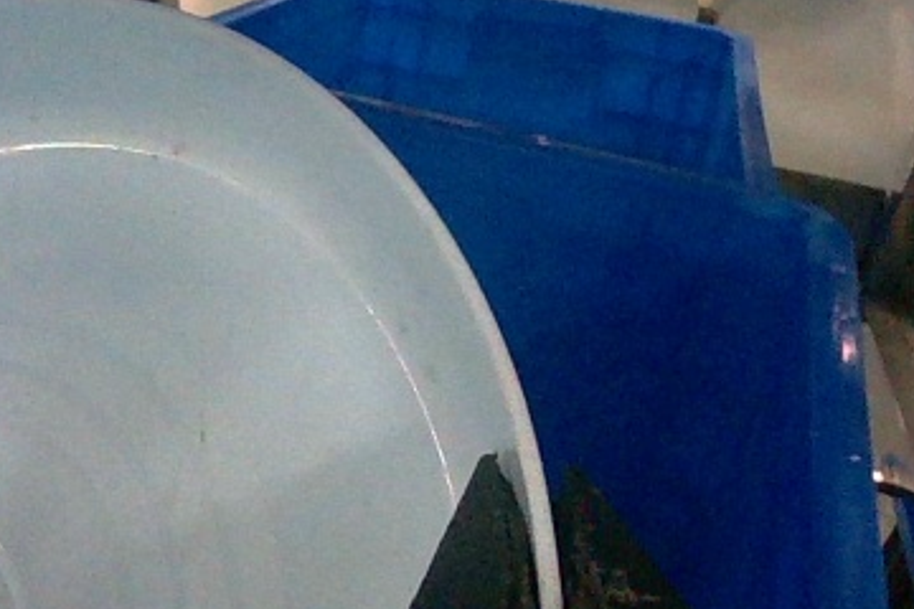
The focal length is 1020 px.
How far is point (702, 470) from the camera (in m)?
0.415
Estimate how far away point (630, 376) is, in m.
0.416
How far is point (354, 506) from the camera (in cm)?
11.0
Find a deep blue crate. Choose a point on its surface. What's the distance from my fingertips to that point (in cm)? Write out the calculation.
Where the fingertips would meet: at (519, 490), depth ≈ 10.1 cm
Deep blue crate: at (564, 72), depth ≈ 82.7 cm
Ahead = object depth − fingertip depth = 82.7 − 10.1 = 72.6 cm
Right of the fingertips ≈ 10.2 cm
Down from the fingertips ≈ -17.7 cm
Straight-line distance = √(ahead² + right² + down²) = √(72.6² + 10.2² + (-17.7)²) = 75.4 cm
